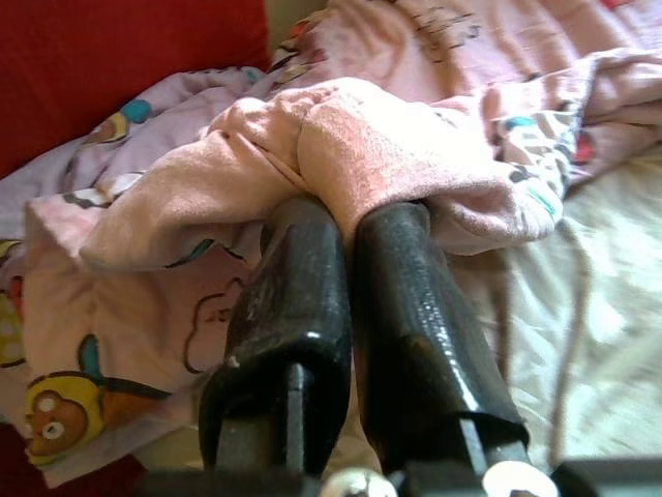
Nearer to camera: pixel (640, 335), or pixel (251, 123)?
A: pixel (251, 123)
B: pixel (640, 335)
A

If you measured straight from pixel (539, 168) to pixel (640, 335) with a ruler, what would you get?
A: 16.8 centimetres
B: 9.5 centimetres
A

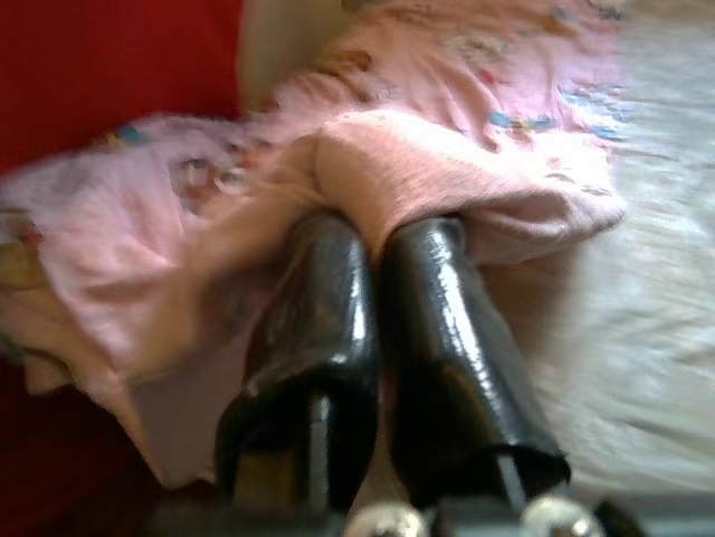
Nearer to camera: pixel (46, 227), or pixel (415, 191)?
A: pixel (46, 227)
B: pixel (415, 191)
B

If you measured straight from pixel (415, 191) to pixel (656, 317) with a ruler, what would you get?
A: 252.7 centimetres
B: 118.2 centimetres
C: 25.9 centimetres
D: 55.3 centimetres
D

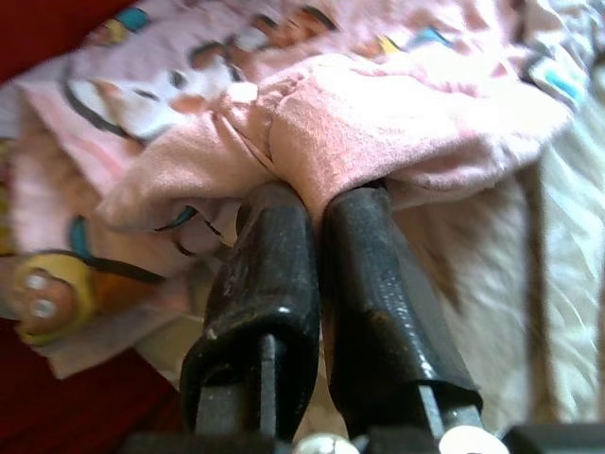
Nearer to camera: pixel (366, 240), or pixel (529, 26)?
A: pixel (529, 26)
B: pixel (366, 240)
B

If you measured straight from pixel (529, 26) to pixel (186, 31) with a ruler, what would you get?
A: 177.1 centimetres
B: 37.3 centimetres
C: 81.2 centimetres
B

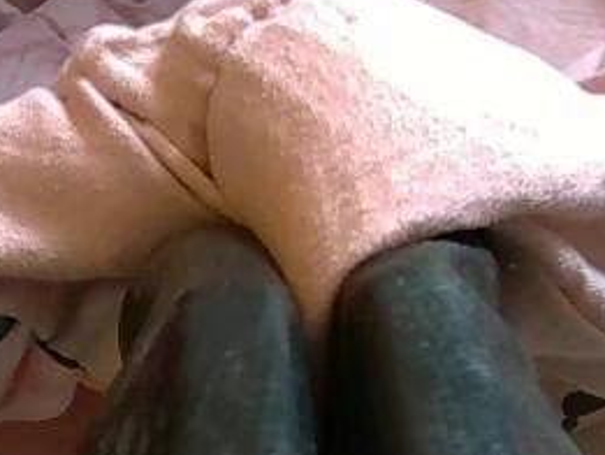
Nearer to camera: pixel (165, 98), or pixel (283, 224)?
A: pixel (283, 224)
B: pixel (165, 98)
A

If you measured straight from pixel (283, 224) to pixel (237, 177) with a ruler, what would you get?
1.1 centimetres

